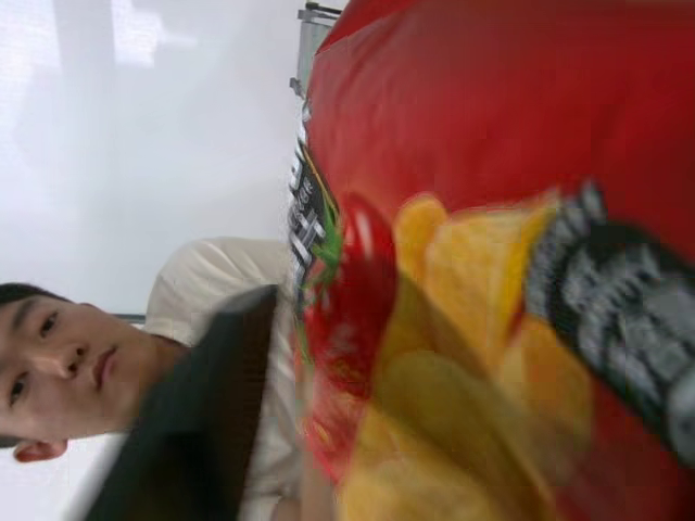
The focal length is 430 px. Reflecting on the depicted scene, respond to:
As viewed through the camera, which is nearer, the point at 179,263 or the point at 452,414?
the point at 452,414

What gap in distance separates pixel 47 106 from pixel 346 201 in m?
0.907

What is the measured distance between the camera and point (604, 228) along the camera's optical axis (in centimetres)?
6.2

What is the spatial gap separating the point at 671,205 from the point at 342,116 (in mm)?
77

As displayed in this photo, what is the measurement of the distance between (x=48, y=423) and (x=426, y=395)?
0.504 metres

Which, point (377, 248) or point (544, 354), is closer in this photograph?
point (544, 354)

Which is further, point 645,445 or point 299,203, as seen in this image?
point 299,203

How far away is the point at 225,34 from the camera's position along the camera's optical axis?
0.770 metres

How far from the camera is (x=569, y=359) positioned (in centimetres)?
6.4

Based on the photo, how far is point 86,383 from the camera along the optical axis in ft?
1.474

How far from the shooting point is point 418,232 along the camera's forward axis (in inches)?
3.30

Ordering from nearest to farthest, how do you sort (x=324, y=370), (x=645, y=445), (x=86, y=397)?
1. (x=645, y=445)
2. (x=324, y=370)
3. (x=86, y=397)

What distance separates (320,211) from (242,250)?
551 mm

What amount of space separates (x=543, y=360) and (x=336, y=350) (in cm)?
5.2

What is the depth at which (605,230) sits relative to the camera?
0.203 ft

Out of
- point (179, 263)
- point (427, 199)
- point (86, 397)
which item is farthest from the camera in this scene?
point (179, 263)

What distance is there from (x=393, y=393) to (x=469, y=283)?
30 millimetres

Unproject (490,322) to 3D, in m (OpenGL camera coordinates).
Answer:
(0.024, -0.010, -0.072)

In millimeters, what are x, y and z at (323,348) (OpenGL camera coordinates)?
(-6, -22, -112)

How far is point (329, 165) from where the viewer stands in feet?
0.382

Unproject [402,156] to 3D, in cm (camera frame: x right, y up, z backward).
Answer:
(1.1, 2.2, -8.9)

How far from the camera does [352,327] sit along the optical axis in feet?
0.337

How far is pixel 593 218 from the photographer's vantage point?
0.208ft
